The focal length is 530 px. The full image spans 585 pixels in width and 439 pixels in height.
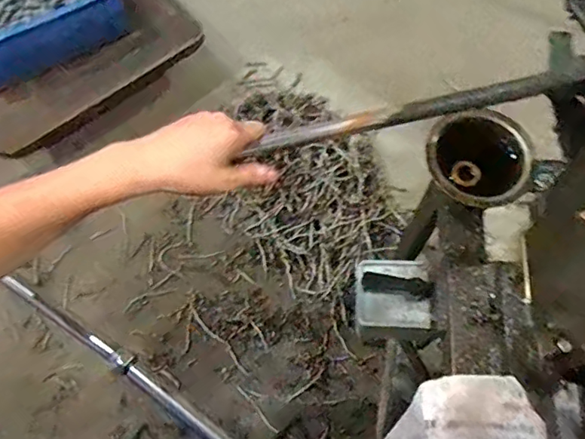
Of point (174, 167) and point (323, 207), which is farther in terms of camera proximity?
point (323, 207)

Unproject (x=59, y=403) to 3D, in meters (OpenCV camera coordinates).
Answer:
(-0.552, 0.435, 1.279)

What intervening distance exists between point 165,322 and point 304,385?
0.378 metres

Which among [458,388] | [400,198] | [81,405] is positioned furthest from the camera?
[400,198]

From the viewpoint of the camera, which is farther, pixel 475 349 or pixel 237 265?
pixel 237 265

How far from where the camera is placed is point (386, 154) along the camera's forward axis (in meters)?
1.580

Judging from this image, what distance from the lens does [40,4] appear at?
4.445ft

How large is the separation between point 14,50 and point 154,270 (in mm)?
622

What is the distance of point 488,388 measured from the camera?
0.561m

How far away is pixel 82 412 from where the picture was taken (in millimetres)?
1271

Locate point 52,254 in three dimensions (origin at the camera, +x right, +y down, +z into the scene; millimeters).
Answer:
(-613, 90, 1381)

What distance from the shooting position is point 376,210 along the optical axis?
135.5cm

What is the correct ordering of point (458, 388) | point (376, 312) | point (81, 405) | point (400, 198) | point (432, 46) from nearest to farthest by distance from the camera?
1. point (458, 388)
2. point (376, 312)
3. point (81, 405)
4. point (400, 198)
5. point (432, 46)

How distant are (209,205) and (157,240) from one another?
161mm

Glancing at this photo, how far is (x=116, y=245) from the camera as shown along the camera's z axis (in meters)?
1.410

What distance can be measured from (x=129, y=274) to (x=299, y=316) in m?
0.459

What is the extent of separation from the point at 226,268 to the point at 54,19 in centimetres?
72.6

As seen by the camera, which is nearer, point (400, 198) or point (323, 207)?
point (323, 207)

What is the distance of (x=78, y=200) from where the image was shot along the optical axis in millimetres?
415

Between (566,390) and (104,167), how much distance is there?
0.439 m

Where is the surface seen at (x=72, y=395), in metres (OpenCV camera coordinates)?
(-0.524, 0.421, 1.286)

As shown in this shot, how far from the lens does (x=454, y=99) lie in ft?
1.575

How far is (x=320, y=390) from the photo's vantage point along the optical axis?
1.267 meters
